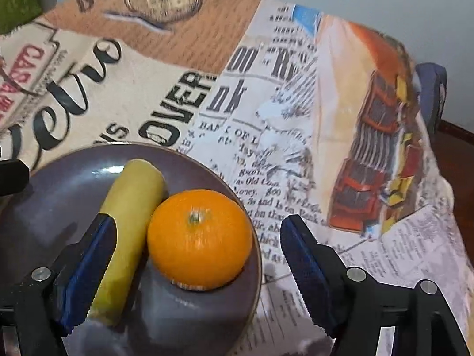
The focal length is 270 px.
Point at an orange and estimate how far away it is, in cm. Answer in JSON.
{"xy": [200, 238], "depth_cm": 14.7}
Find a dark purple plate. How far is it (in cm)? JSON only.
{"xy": [176, 334], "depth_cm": 14.3}
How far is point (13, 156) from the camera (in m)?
0.231
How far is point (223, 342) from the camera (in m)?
0.134
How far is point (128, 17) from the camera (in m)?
0.378
